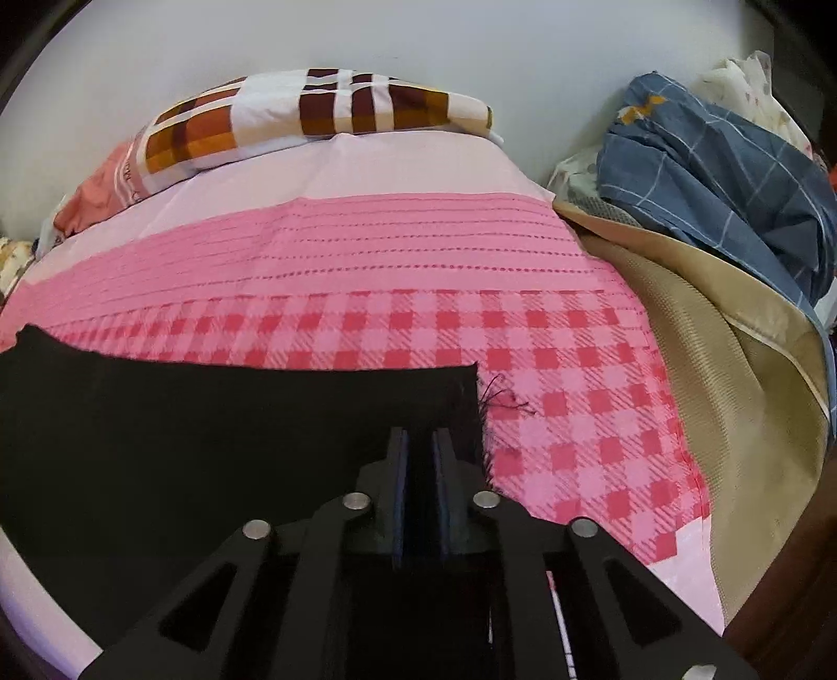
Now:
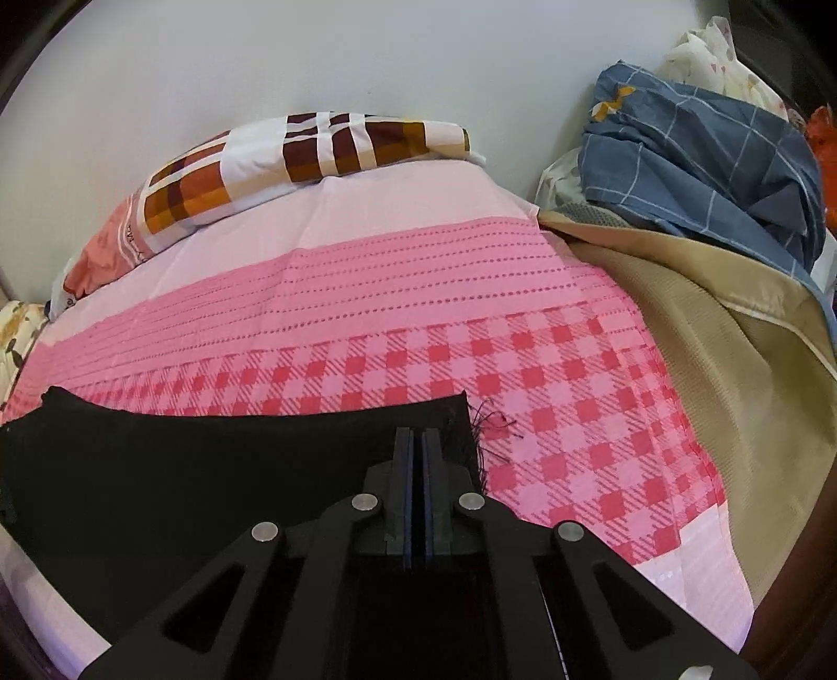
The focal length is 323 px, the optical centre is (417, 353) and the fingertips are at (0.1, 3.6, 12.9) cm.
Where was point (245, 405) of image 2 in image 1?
[226, 354]
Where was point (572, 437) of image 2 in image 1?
[583, 427]
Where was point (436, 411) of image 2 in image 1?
[441, 385]
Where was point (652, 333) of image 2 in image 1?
[655, 336]
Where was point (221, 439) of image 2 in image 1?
[199, 391]
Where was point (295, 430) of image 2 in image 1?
[283, 388]
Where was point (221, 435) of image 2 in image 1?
[198, 387]
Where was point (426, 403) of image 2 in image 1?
[429, 371]
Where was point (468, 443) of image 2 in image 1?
[473, 422]
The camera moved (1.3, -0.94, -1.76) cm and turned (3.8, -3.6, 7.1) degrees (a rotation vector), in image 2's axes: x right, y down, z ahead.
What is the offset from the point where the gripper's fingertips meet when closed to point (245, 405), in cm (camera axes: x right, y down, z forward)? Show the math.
In image 1: (226, 354)
Lens distortion: too large to triangulate
Depth by eye ≈ 18.6 cm
Right of the camera ≈ -11.2 cm
Down from the camera ≈ 3.4 cm
Offset = (right, down, depth) - fingertips = (-11.2, 3.4, 18.6) - (0.1, 3.6, 12.9) = (-11.3, -0.2, 5.7) cm
Between the fingers? no
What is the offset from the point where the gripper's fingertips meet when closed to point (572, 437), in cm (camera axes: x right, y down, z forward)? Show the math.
In image 1: (583, 427)
Lens distortion: significant, but it mostly cancels in the depth
With the camera's turn undone = (583, 427) rotated by (-3.8, 3.6, -7.1) degrees = (622, 429)
Shift in x = 622 - 572 = 50 px
Pixels from centre = 622 - 417 = 205 px
Depth = (focal length · move right - pixels from centre · move ahead) / shift = (323 · 1.3 - 205 · (-1.76)) / 50 = (419.9 - (-360.8)) / 50 = 780.7 / 50 = 15.6 cm
Right of the camera ≈ 8.4 cm
Down from the camera ≈ 4.6 cm
Offset = (right, down, depth) - fingertips = (8.4, 4.6, 15.6) - (0.1, 3.6, 12.9) = (8.3, 1.0, 2.7) cm
Between the fingers? no
